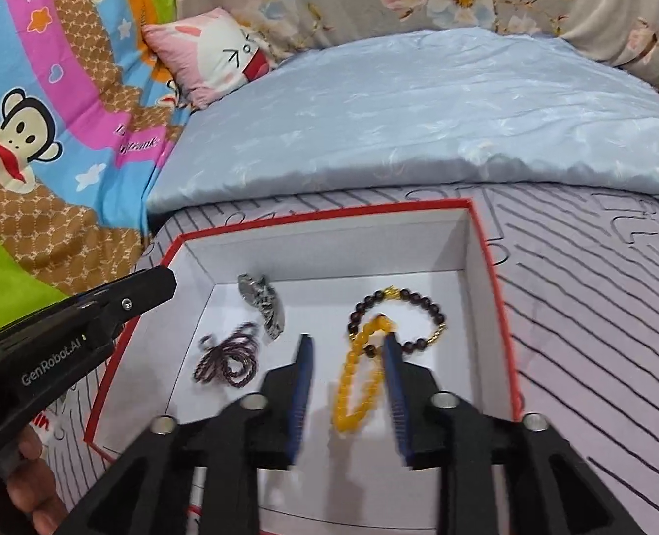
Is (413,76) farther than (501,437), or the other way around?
(413,76)

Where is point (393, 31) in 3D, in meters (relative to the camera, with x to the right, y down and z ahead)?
(0.194, -0.771, 0.759)

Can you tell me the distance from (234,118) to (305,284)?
0.45m

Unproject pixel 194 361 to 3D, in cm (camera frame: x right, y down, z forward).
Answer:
(-11.1, 7.6, 22.4)

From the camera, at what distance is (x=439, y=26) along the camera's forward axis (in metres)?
0.70

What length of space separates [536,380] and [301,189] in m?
0.28

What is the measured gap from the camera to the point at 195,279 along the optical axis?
0.834 ft

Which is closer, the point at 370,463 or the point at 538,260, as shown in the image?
the point at 370,463

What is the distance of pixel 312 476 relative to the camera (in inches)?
5.77

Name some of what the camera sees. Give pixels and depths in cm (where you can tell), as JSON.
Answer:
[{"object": "box", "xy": [326, 234], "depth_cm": 21.1}, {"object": "quilt", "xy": [61, 100]}, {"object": "purple strand", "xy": [228, 362]}, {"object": "yellow bead bracelet", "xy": [358, 382]}, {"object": "dark bead bracelet", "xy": [398, 318]}]

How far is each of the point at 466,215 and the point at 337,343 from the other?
0.12m

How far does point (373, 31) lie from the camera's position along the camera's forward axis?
2.534 ft

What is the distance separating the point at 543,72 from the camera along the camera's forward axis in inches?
17.22

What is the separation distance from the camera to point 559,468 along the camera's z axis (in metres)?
0.04

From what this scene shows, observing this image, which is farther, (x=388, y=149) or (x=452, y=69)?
(x=452, y=69)

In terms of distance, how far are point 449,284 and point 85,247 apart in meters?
0.49

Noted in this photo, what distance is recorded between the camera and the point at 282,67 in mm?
818

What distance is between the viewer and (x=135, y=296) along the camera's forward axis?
0.12 m
